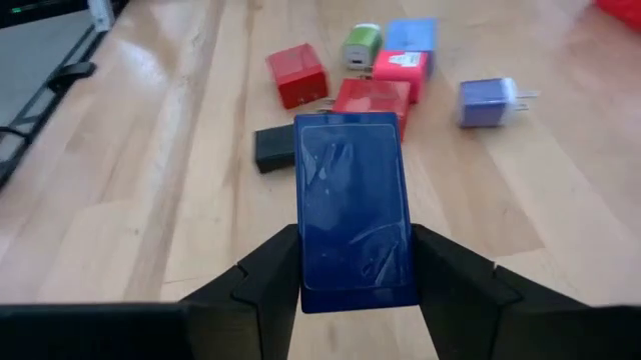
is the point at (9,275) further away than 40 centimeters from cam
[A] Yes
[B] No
B
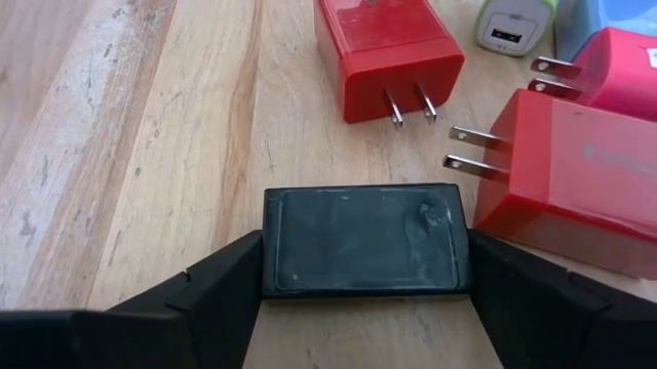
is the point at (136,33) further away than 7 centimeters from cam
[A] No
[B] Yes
B
